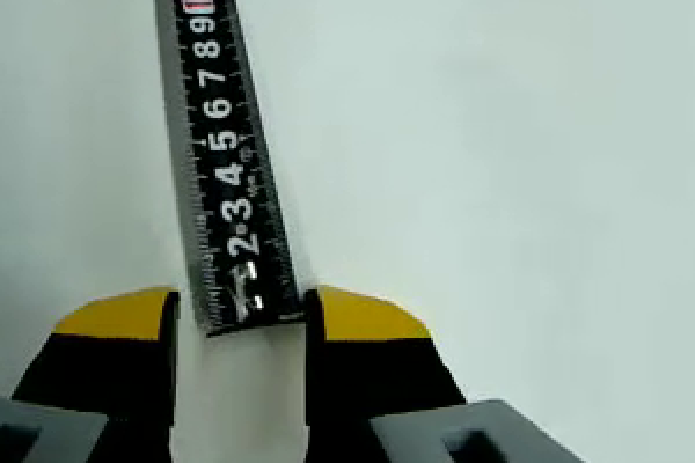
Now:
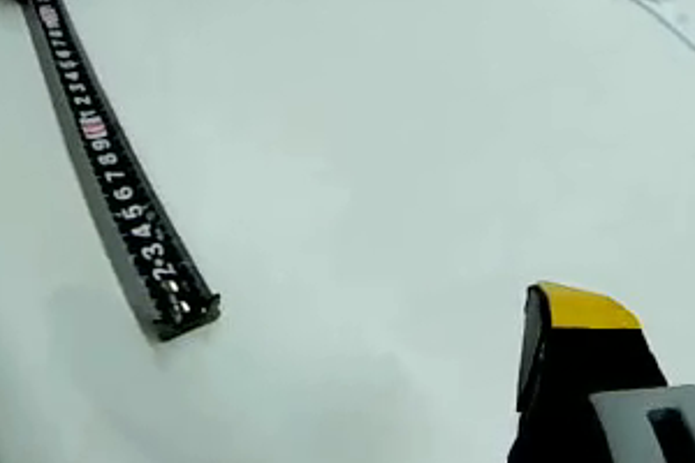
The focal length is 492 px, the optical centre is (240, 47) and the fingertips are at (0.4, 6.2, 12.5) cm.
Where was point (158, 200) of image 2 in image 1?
[262, 132]
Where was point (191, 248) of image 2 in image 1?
[287, 217]
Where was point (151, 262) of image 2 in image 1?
[230, 226]
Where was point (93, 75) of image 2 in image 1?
out of view
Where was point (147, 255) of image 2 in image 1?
[226, 214]
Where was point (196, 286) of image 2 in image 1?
[282, 281]
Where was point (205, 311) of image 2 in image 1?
[280, 317]
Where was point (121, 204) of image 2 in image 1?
[210, 125]
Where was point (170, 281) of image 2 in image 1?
[248, 261]
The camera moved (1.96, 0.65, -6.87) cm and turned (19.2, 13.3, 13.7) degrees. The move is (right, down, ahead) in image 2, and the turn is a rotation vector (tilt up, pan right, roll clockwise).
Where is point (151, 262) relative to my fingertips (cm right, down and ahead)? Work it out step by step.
Same point in image 1: (230, 226)
Lens distortion: large, but it mostly cancels out here
Without the rotation = (230, 226) rotated by (-19.2, -13.3, -13.7) degrees = (175, 467)
Disparity in y = 467 - 262 = 205 px
Pixels from centre = 467 - 47 = 420 px
Depth = (focal length * move down - pixels from centre * move ahead) / disparity = (492 * 0.65 - 420 * (-6.87)) / 205 = (319.8 - (-2885.4)) / 205 = 3205.2 / 205 = 15.6 cm
Right of the camera: about -3.1 cm
Down from the camera: about 7.5 cm
From the fingertips = (right, down, depth) - fingertips = (-3.1, 7.5, 15.6) - (0.4, 6.2, 12.5) = (-3.5, 1.3, 3.1) cm
If I closed now, would that point be between the fingertips? no
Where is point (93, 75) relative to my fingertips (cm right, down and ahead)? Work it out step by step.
Same point in image 1: out of view, so can't triangulate
Depth by eye: about 24.1 cm
Right of the camera: about -7.4 cm
Down from the camera: about 1.4 cm
From the fingertips = (right, down, depth) - fingertips = (-7.4, 1.4, 24.1) - (0.4, 6.2, 12.5) = (-7.8, -4.8, 11.6) cm
If I closed now, would that point be between the fingertips? no
